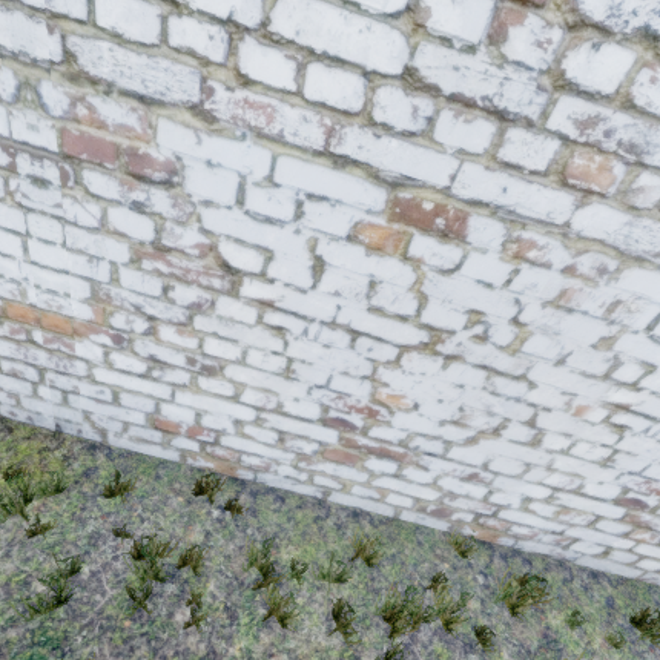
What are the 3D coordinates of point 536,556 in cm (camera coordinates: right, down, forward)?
(246, 272, 572)

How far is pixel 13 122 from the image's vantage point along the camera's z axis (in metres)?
3.28

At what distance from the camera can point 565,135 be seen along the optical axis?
3.03m

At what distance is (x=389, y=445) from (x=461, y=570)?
181 centimetres

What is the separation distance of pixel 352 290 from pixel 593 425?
254 cm

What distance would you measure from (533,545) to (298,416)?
3315 millimetres

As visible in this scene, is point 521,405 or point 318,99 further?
point 521,405

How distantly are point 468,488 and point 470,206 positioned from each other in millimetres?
3116

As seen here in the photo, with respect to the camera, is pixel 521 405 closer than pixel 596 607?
Yes

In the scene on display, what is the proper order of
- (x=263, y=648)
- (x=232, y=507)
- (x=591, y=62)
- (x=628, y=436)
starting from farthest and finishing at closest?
1. (x=232, y=507)
2. (x=628, y=436)
3. (x=263, y=648)
4. (x=591, y=62)

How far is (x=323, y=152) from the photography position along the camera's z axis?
3.21m

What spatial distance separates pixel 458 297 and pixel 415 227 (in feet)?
2.16

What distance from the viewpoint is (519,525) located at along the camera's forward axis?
542cm

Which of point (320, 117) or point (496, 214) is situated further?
point (496, 214)

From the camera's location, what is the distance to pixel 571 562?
227 inches

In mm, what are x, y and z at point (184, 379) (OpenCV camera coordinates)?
(-1364, 485, 4547)

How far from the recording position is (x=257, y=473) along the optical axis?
17.5 ft

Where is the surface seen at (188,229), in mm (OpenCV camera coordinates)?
(-1038, -715, 3622)

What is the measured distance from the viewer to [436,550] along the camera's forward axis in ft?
17.7

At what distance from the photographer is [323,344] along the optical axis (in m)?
4.14

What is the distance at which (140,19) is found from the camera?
2.88 meters

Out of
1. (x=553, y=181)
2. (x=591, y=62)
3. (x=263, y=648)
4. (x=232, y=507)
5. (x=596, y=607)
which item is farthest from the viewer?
(x=596, y=607)

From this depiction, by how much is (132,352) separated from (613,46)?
404cm
